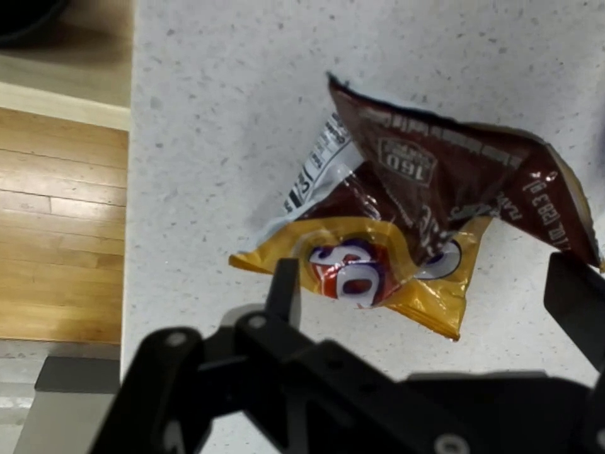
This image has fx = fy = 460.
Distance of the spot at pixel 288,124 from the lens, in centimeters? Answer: Approximately 16.9 centimeters.
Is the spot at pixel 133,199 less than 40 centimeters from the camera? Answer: Yes
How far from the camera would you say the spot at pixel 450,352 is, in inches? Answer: About 10.5 inches from the camera.
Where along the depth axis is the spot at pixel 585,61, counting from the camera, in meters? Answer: Estimated at 0.160 meters.
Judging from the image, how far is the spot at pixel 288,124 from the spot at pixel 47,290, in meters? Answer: Just about 1.418 meters.
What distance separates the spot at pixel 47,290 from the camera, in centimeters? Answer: The spot at pixel 47,290 sits about 137.3 centimeters away.
